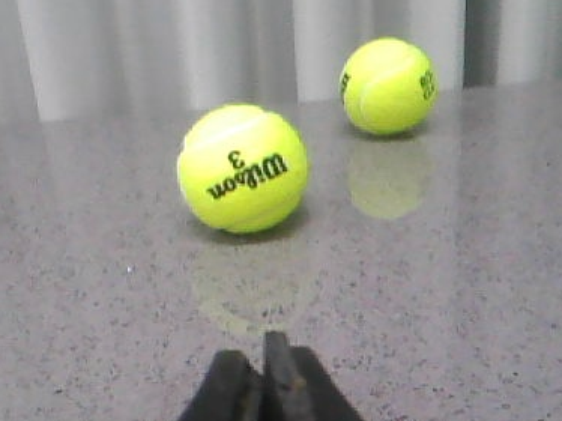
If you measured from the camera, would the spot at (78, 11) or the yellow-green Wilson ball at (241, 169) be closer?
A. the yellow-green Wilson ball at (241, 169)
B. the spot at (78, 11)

A

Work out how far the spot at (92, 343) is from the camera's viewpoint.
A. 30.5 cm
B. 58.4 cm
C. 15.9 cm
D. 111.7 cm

A

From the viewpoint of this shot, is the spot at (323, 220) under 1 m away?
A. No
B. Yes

B

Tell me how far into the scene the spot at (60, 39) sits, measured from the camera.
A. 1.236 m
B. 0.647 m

B

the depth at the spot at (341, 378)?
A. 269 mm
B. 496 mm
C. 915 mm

A

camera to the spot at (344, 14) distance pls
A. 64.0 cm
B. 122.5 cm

A

